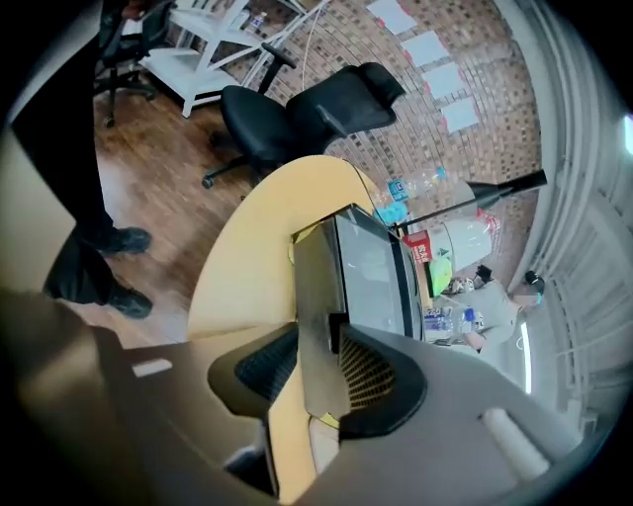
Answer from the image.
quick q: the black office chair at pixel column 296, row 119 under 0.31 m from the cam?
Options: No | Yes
No

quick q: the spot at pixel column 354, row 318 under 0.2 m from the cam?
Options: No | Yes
Yes

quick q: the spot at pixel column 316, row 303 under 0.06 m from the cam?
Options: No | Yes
No

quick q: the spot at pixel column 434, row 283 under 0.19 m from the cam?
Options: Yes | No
No

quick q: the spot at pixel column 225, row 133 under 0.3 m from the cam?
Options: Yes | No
No

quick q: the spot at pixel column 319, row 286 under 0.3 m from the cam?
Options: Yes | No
Yes

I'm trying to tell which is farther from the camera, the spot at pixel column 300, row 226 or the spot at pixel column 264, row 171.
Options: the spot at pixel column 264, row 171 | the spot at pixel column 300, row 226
the spot at pixel column 264, row 171

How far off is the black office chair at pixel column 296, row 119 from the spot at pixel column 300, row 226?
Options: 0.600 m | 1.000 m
1.000 m

